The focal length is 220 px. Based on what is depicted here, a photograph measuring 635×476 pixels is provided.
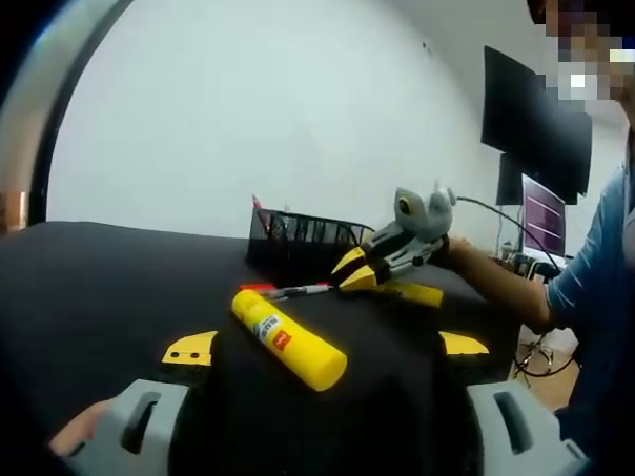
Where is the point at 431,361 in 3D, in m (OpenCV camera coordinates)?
(0.093, 0.103, 0.146)

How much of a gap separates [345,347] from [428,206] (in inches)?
7.63

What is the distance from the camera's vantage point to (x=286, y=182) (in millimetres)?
723

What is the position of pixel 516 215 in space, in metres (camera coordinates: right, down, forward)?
(2.145, -0.240, 1.675)

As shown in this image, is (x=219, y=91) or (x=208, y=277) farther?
(x=219, y=91)

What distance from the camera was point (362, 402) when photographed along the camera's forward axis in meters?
0.102

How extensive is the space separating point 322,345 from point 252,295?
3.27 inches

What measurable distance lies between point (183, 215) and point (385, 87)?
41.58 inches

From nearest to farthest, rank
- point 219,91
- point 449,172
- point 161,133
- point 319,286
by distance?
point 319,286 → point 161,133 → point 219,91 → point 449,172

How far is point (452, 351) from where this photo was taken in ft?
0.263

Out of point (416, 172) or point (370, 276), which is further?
point (416, 172)

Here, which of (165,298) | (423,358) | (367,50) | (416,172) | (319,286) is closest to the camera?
(423,358)

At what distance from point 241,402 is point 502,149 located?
79.5 centimetres

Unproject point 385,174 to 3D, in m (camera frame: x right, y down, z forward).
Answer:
(0.316, -0.296, 0.980)

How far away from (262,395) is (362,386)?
0.063 meters

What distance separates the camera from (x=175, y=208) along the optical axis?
533 mm

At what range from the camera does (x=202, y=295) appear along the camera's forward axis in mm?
212

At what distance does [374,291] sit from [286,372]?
0.225 metres

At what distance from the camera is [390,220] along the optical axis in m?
1.058

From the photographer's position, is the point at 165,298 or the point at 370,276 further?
the point at 370,276

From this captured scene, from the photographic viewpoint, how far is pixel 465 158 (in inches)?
59.72

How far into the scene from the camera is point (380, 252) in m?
0.309

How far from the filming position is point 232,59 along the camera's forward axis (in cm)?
50.7
